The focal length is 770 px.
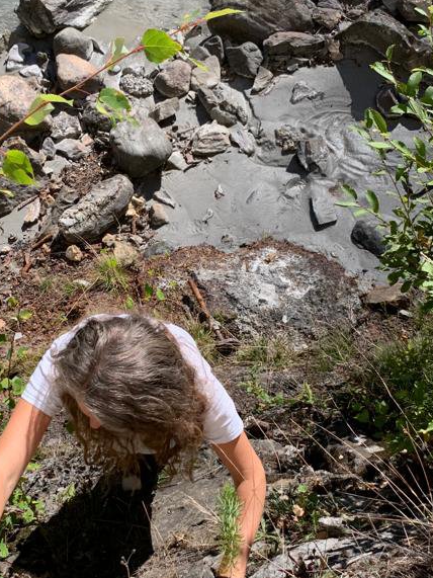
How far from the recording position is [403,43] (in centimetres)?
662

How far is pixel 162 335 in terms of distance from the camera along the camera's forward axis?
2486 millimetres

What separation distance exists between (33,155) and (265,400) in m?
3.51

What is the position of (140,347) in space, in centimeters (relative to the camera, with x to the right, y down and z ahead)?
(-24, 18, 237)

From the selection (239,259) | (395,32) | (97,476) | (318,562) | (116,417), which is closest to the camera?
(116,417)

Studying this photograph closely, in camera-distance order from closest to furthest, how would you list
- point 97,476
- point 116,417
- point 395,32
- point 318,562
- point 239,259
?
1. point 116,417
2. point 318,562
3. point 97,476
4. point 239,259
5. point 395,32

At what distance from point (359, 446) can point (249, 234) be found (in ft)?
9.38

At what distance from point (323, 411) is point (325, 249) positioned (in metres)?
2.28

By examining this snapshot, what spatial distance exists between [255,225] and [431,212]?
9.92 feet

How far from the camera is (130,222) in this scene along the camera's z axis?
6.10 metres

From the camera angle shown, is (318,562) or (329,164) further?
(329,164)

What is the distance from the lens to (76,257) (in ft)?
19.2

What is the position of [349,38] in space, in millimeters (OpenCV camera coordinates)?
(1139, -2159, 6885)

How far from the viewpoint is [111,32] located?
7.53 m

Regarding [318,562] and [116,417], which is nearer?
[116,417]

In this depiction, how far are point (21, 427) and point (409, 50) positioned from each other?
5247mm

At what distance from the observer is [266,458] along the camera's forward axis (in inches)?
141

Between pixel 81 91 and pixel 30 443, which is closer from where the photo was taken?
pixel 30 443

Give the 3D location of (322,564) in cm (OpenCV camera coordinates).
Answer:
(38, 98, 276)

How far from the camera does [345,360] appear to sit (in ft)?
13.8

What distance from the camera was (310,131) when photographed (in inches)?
257

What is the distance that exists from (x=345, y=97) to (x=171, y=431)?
16.0 ft

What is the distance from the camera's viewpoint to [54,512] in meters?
3.32
